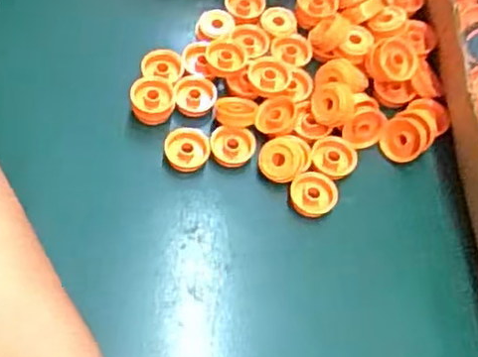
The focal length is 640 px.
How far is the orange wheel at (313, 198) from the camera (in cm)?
36.0
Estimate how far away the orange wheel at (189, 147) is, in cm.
37.1
